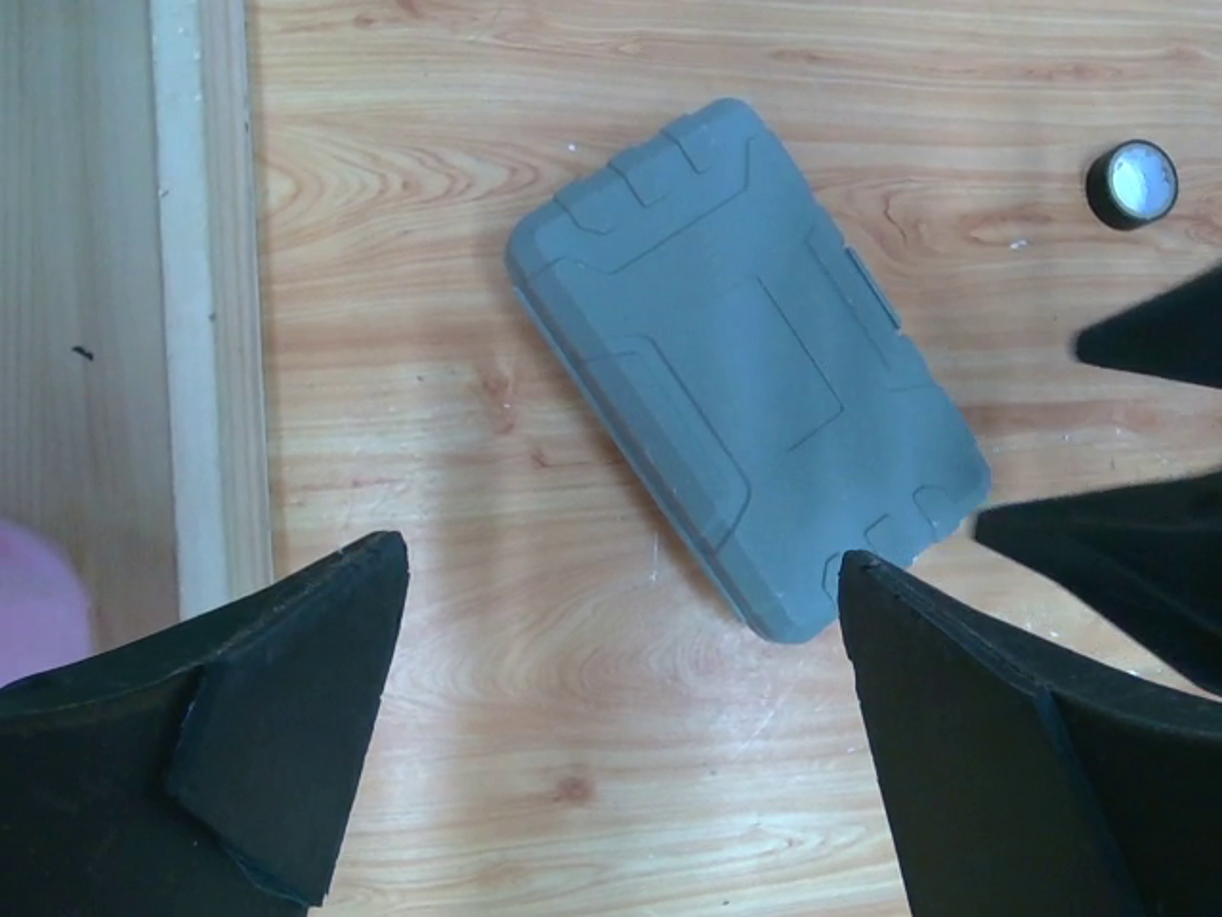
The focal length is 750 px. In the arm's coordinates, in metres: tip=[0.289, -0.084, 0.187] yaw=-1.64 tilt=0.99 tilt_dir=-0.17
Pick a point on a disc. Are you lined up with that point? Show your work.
Disc: pixel (1142, 184)
Going straight down, the gripper lands at: (559, 550)
Error right in the image ≈ 0.281 m
Error up in the image ≈ 0.187 m
Image right, in the arm's axes = (cos(yaw), sin(yaw)) = (cos(-1.64), sin(-1.64)) = (-0.069, -0.998)
Image up, in the arm's axes = (-sin(yaw), cos(yaw)) = (0.998, -0.069)
Move = error right × image right + error up × image up = 0.281 × (-0.069, -0.998) + 0.187 × (0.998, -0.069) = (0.167, -0.293) m
New position = tip + move = (0.289, -0.084) + (0.167, -0.293) = (0.456, -0.377) m
Length of the move = √(0.167² + (-0.293)²) = 0.337 m
Lined up (within 0.02 m)? 0.337 ≥ 0.02, so no
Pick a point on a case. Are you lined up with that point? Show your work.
Case: pixel (745, 363)
Going straight down, the gripper lands at: (559, 550)
Error right in the image ≈ 0.065 m
Error up in the image ≈ 0.074 m
Image right, in the arm's axes = (cos(yaw), sin(yaw)) = (cos(-1.64), sin(-1.64)) = (-0.069, -0.998)
Image up, in the arm's axes = (-sin(yaw), cos(yaw)) = (0.998, -0.069)
Move = error right × image right + error up × image up = 0.065 × (-0.069, -0.998) + 0.074 × (0.998, -0.069) = (0.069, -0.070) m
New position = tip + move = (0.289, -0.084) + (0.069, -0.070) = (0.358, -0.154) m
Length of the move = √(0.069² + (-0.070)²) = 0.098 m
Lined up (within 0.02 m)? 0.098 ≥ 0.02, so no
